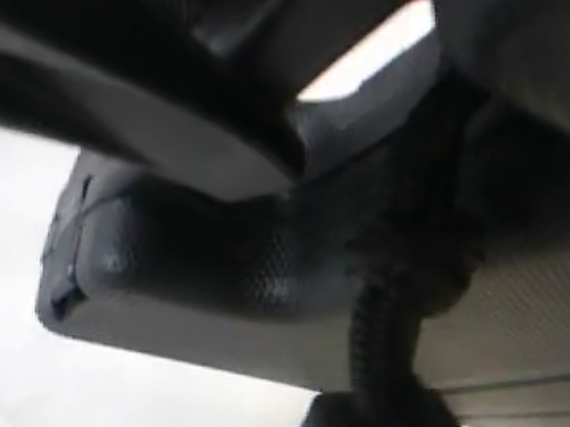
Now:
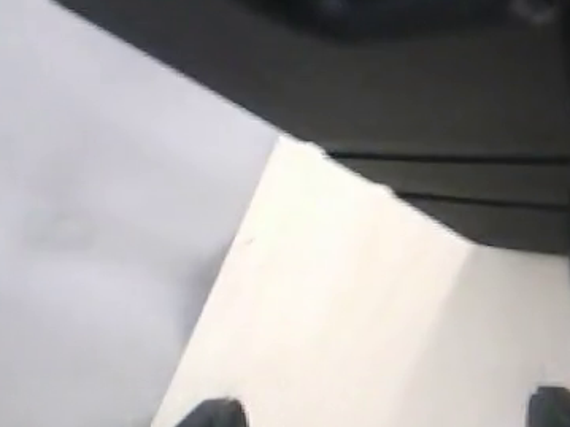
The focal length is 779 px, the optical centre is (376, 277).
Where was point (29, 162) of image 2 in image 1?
out of view
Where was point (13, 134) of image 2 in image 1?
out of view
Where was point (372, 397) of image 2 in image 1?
out of view
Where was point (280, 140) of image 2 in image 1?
hidden
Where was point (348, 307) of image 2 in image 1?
out of view
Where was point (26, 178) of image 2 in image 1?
out of view
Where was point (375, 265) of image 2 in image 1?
out of view
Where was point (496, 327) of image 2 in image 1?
out of view
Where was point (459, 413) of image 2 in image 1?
out of view
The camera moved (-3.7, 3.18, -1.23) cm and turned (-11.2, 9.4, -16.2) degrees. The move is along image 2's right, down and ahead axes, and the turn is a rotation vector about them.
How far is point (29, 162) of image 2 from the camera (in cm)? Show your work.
Same point in image 1: out of view, so can't triangulate
Estimated depth ~ 43.6 cm
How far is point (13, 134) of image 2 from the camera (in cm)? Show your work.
Same point in image 1: out of view, so can't triangulate
Estimated depth ~ 42.7 cm
